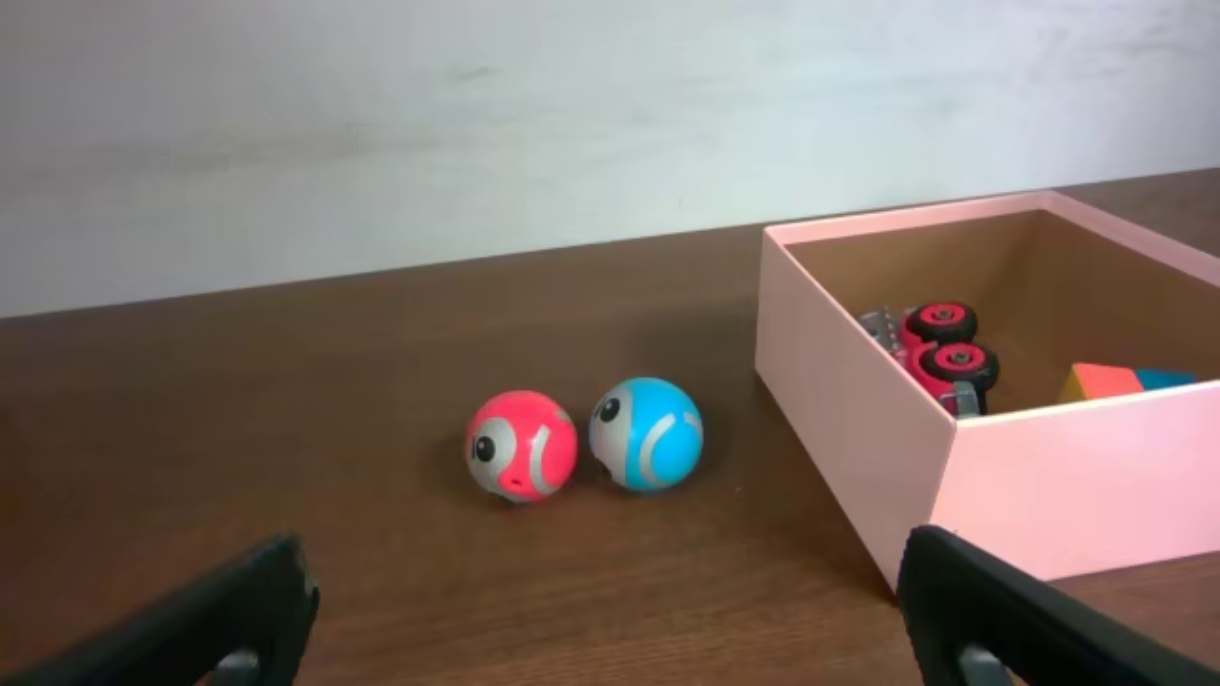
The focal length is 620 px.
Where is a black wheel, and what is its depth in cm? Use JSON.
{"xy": [942, 322], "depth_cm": 32.8}
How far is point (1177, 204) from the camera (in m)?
0.599
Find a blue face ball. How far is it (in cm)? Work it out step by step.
Location: (645, 425)
Opposite edges: (611, 389), (684, 478)
Size in the image = sqrt((684 - 611)**2 + (478 - 389)**2) = 115 px
True size ~ 5.7 cm
Distance = focal length * true size / size in the image = 620 * 5.7 / 115 = 30.7 cm
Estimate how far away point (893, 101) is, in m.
0.592
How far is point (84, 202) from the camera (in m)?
0.546
